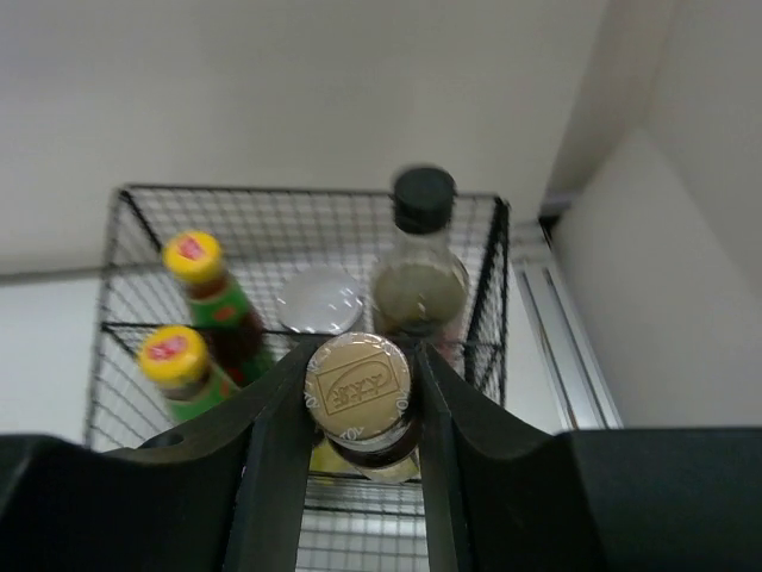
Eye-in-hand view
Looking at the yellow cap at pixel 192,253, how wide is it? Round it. around 0.03 metres
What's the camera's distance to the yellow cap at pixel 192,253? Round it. around 0.28 metres
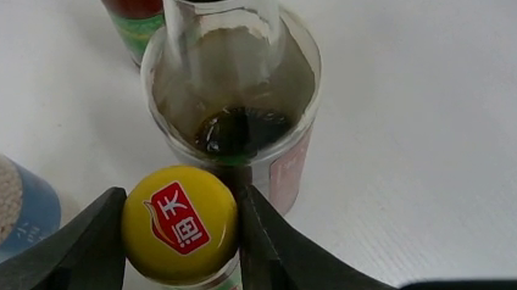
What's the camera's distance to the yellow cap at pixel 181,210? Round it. around 0.13 metres
